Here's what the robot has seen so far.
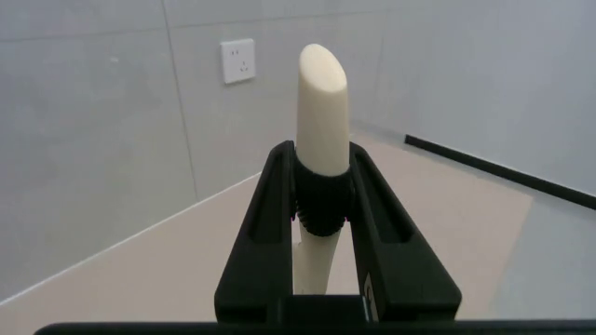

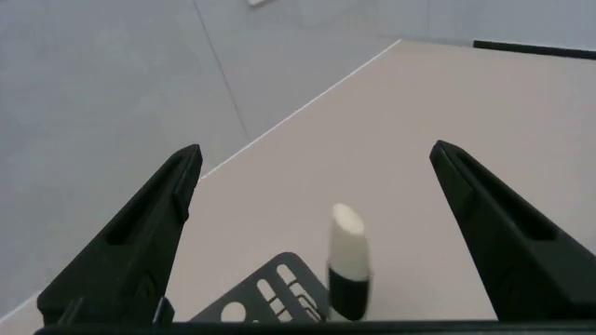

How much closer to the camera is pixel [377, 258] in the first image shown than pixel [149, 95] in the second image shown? 322 mm
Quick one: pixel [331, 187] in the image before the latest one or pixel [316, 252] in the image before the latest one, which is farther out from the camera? pixel [316, 252] in the image before the latest one
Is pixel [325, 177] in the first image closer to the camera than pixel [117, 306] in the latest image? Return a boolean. false
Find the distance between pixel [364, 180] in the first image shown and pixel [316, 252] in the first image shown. 36 mm
